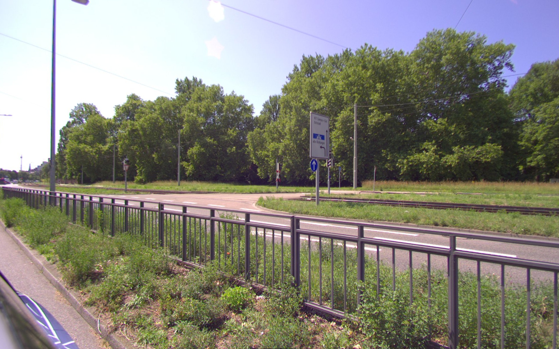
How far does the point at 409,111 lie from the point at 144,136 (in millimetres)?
55457

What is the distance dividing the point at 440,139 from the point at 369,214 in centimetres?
3364

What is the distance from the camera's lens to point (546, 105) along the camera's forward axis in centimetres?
4857

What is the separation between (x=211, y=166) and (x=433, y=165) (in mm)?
45483

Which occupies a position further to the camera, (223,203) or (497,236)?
(223,203)

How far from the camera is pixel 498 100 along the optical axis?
39.3 meters

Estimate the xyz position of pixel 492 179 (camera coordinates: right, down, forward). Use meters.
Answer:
(28.11, 0.73, 37.53)

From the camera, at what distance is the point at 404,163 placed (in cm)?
3754

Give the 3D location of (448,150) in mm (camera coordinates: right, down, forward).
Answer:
(24055, -3122, 40286)

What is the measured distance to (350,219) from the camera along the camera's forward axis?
1141cm

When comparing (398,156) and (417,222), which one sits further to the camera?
(398,156)

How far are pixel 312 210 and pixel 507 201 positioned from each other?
38.3ft

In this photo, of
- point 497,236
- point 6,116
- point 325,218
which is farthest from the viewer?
point 6,116

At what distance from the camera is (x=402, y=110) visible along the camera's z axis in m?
43.0

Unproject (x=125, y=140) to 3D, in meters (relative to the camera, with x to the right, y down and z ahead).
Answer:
(-34.51, -7.48, 67.09)

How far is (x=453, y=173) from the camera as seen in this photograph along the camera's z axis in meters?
38.1

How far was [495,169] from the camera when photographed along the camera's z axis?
3897cm

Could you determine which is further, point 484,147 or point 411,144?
point 411,144

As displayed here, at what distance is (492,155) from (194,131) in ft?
177

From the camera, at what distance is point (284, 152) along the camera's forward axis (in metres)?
51.3

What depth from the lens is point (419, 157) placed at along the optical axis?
37609 millimetres

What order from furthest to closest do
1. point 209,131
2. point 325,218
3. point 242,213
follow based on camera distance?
1. point 209,131
2. point 242,213
3. point 325,218

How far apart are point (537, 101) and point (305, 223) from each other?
6682 centimetres
